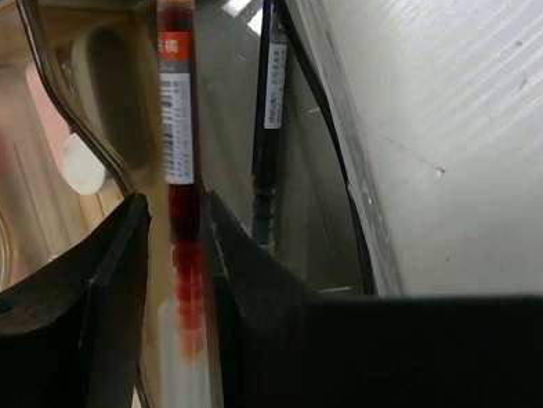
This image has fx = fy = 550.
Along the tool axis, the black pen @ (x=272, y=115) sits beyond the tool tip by 4.8 cm.
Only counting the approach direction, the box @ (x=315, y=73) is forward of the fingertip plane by 2.3 cm.
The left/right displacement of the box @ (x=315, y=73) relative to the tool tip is 3.8 cm right.
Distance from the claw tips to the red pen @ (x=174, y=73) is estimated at 3.7 cm.
